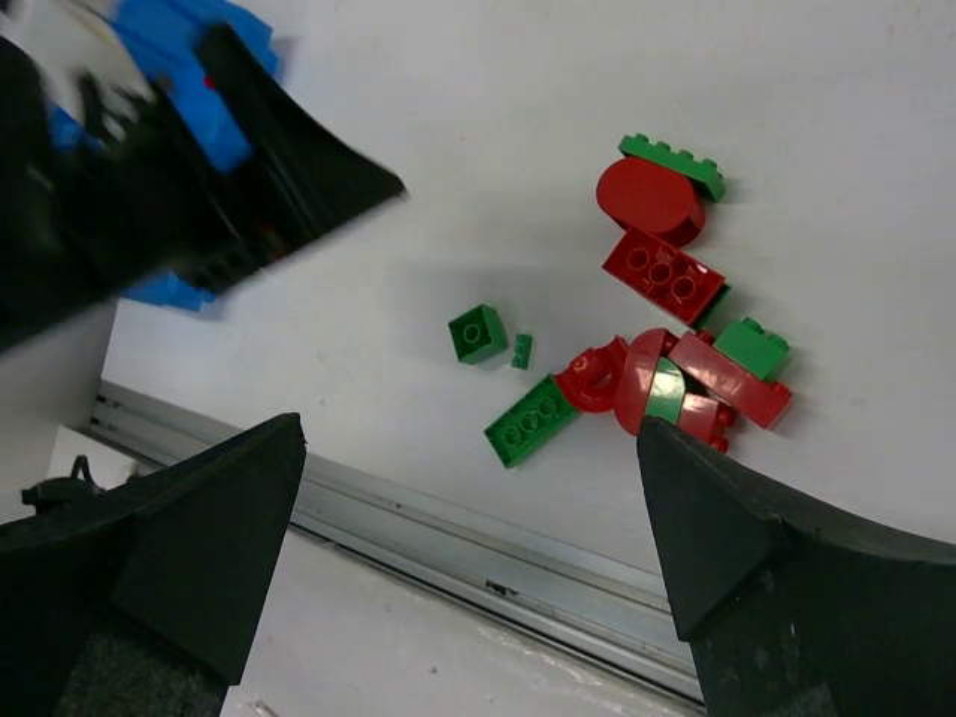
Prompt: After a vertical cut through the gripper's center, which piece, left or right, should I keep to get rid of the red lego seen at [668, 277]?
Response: Left

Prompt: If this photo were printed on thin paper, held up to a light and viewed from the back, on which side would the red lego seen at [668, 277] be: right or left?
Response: Left

